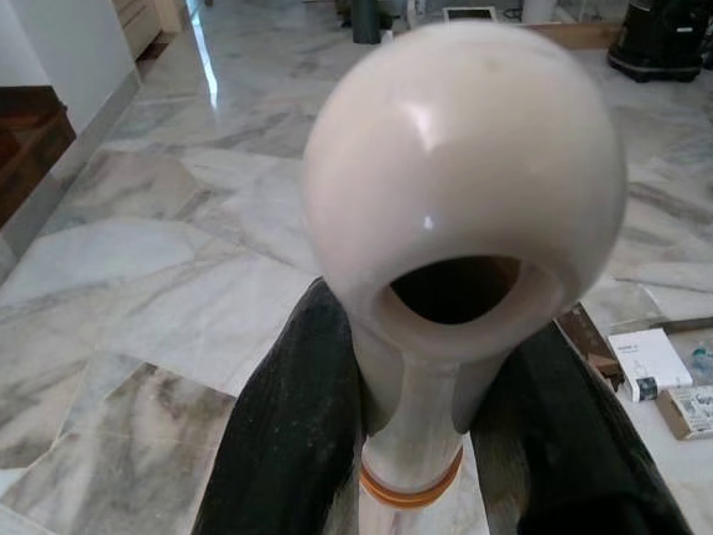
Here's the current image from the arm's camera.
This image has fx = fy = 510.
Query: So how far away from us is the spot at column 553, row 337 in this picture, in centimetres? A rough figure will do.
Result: 7 cm
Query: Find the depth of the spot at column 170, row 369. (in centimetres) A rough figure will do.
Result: 99 cm
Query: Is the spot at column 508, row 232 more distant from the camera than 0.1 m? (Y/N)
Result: N
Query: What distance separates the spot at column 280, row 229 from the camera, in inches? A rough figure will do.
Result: 51 in
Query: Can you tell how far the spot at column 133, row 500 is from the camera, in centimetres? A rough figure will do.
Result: 82 cm
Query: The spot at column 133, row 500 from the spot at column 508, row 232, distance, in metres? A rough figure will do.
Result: 0.92 m
